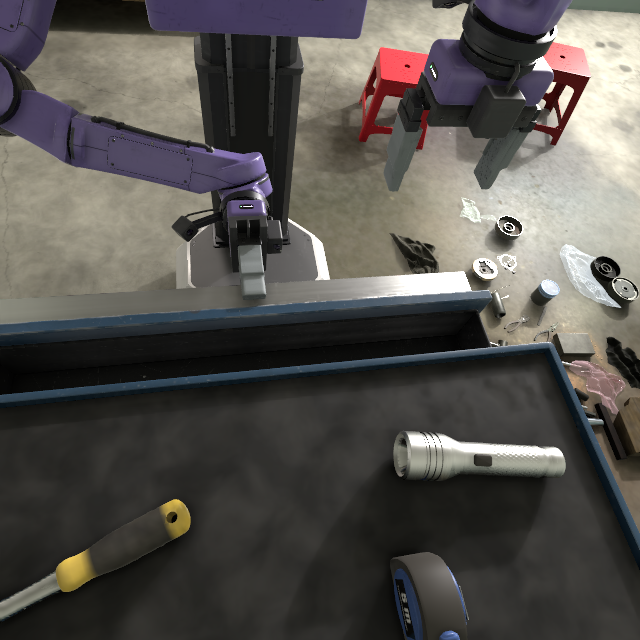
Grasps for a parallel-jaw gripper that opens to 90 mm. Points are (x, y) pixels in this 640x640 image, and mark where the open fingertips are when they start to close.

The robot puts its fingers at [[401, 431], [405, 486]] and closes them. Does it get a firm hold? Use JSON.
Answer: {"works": false, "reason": "off_balance"}

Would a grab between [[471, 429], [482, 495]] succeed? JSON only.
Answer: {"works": true}

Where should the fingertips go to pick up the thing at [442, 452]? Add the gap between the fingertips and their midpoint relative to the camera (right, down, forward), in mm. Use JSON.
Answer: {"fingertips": [[471, 435], [480, 489]], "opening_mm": 52, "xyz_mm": [154, 140, 436]}

